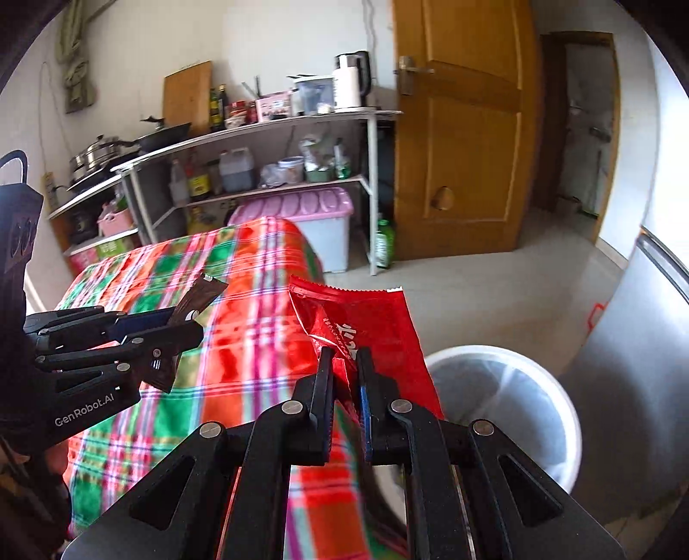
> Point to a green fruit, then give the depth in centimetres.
I'd need a view that shows the green fruit, and this one doesn't.
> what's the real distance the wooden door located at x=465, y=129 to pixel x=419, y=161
They're about 28.3 cm apart.
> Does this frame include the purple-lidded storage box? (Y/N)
Y
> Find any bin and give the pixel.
x=516, y=387
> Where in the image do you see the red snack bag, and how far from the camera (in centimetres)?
x=370, y=327, 14.5 cm
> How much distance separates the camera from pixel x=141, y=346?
Estimated at 10.1 cm.
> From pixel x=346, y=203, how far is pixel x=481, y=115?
My estimate is 77.8 cm.
